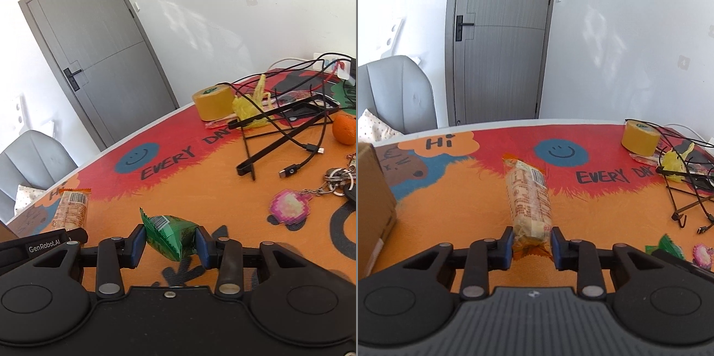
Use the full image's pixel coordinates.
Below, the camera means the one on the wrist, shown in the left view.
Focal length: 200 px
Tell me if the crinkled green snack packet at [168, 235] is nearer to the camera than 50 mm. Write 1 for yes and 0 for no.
0
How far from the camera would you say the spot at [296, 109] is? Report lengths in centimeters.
29.6 cm.
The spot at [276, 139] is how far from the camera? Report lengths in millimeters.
264 mm.
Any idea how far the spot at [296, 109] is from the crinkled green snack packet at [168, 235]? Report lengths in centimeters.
31.3 cm.
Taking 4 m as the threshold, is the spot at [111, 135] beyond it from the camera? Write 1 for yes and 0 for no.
0
